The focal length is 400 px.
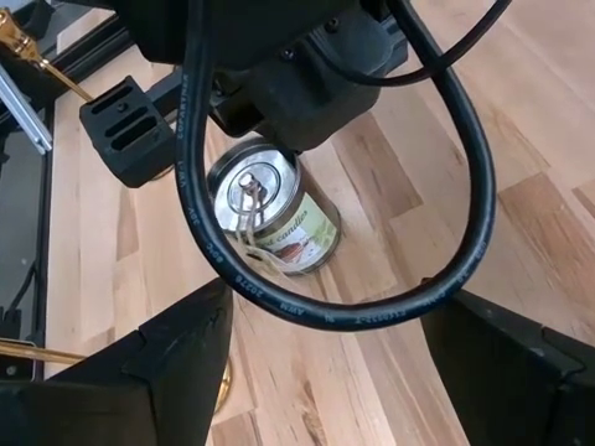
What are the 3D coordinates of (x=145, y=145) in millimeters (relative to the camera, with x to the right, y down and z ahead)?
(-71, -36, 187)

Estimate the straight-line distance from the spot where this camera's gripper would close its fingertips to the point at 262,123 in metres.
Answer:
0.126

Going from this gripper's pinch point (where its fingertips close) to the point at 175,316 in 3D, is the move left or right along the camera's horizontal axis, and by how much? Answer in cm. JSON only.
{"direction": "left", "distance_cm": 3.4}

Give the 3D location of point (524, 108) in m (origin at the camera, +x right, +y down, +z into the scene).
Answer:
(0.175, -0.088, 0.306)

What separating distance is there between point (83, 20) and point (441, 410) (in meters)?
0.791

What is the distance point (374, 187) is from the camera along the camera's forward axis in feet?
1.091

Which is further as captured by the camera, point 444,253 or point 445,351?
point 444,253

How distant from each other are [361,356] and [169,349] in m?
0.239

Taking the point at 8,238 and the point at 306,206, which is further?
the point at 8,238

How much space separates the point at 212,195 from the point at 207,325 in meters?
0.199

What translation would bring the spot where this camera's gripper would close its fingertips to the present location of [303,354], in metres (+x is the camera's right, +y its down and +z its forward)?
(-0.006, 0.081, 0.191)

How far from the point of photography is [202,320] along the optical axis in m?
0.078

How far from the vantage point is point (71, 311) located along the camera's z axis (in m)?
0.422

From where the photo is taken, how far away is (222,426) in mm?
303

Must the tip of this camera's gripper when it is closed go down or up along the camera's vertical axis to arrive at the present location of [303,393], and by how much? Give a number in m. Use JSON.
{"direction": "down", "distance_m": 0.105}

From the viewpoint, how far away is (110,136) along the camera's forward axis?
198 millimetres

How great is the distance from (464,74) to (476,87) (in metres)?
0.018

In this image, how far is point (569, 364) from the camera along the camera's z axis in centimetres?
6.1

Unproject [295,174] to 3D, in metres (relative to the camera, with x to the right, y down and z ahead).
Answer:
(-0.001, -0.032, 0.263)

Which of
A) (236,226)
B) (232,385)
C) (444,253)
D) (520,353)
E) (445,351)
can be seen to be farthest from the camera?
(232,385)

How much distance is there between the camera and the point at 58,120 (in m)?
0.597

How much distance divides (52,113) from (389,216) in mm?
566

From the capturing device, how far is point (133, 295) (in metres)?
0.395

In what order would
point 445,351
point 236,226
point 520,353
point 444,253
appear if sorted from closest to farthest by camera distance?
point 520,353, point 445,351, point 236,226, point 444,253

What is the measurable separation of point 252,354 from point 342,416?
8.5 centimetres

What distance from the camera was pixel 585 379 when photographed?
0.057m
